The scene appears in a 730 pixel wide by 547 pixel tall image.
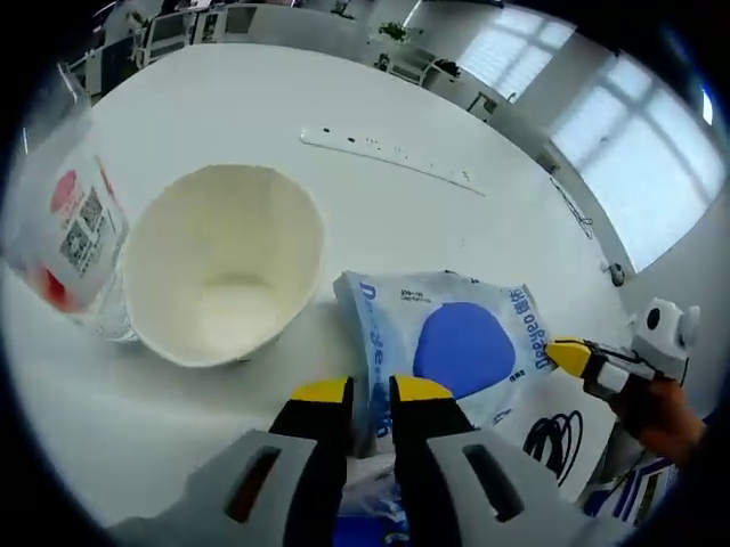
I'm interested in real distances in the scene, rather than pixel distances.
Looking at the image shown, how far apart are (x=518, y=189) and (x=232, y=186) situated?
0.59m

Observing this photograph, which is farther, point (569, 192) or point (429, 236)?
point (569, 192)

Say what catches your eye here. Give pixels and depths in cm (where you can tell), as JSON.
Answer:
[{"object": "blue-and-white pouch", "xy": [451, 348], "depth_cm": 15.3}, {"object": "white tabletop", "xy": [456, 217], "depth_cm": 27.4}, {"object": "plastic-wrapped bottle", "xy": [69, 234]}, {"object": "power strip", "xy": [394, 157], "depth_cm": 28.3}, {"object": "paper bowl", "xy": [222, 263], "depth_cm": 11.5}]

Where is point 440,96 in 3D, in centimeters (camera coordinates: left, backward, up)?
(-87.6, -237.6, 222.7)

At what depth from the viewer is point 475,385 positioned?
15.3 cm

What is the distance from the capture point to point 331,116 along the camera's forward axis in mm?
282

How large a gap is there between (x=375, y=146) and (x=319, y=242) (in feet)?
0.83

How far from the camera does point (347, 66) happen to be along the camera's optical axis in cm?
48.5

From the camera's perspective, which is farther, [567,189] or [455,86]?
[455,86]

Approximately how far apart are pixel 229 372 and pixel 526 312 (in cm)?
25.2

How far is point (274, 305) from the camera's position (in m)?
0.14

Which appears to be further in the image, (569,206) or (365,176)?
(569,206)

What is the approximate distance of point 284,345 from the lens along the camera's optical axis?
0.426ft

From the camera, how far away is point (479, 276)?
23.6 cm

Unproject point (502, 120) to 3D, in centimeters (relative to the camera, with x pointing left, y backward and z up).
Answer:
(-79.9, -109.9, 92.7)

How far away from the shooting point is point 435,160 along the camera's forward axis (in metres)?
0.33

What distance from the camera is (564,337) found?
183 millimetres

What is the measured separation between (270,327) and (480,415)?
16.5cm
